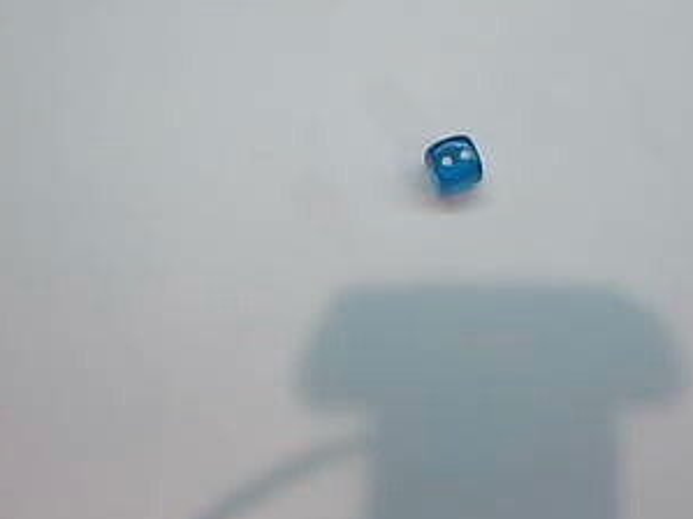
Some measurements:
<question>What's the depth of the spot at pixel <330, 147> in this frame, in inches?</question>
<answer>10.6 in.</answer>
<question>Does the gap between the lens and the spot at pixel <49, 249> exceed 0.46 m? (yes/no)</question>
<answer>No.</answer>
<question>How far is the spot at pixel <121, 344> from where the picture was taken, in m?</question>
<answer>0.256 m.</answer>
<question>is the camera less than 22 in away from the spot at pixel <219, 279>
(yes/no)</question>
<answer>Yes.</answer>
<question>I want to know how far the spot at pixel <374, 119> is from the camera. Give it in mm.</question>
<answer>271 mm.</answer>
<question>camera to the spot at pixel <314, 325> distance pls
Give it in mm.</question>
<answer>257 mm.</answer>
